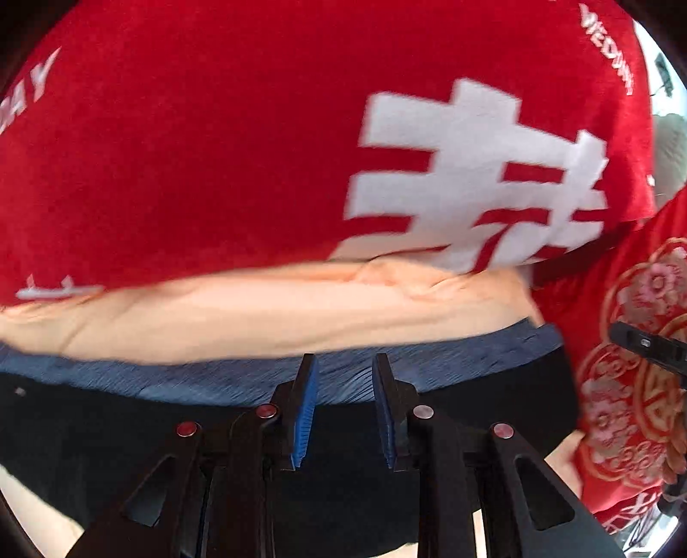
The spot at 453,123 is at a depth of fourteen centimetres.
The camera is separated from the spot at 481,184 by eighteen centimetres.
Comparing how far the spot at 531,276 and the spot at 316,193 are from the camera, the farther is the spot at 531,276.
